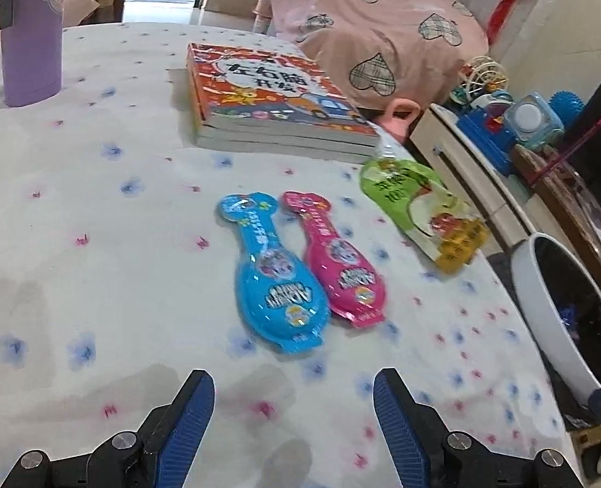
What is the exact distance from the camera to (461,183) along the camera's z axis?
3.673 ft

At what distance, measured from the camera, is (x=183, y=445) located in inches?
3.03

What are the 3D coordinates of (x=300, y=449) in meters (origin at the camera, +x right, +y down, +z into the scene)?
(0.000, 0.088, 0.127)

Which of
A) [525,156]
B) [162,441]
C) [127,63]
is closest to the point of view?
[162,441]

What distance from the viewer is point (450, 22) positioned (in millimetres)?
1148

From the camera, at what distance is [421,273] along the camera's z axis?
0.232m

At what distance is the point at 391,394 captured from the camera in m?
0.094

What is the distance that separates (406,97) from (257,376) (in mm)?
1445

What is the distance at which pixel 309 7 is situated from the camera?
4.149ft

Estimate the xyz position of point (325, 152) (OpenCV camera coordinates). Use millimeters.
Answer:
(21, -78, 279)

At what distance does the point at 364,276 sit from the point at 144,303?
120 millimetres

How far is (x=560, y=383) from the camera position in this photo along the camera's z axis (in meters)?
0.201

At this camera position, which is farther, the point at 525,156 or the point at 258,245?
the point at 525,156

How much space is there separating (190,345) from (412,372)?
0.121 meters

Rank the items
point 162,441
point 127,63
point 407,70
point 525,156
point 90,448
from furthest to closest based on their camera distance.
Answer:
point 407,70
point 525,156
point 127,63
point 90,448
point 162,441

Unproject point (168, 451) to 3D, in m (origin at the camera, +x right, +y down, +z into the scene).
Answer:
(-0.033, 0.051, 0.068)

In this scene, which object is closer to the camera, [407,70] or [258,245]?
[258,245]

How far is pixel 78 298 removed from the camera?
13.5 cm

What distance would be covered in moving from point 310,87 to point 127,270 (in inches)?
10.11

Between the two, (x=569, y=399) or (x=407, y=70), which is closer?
(x=569, y=399)

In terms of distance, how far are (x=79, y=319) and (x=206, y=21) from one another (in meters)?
3.083

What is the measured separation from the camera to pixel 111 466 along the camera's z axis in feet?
0.183

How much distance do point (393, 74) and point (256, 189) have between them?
1283 mm
